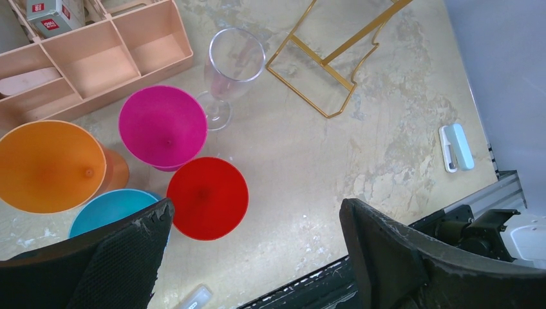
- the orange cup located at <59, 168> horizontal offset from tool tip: 23.4cm left
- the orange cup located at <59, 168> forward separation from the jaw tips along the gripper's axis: 11.4cm
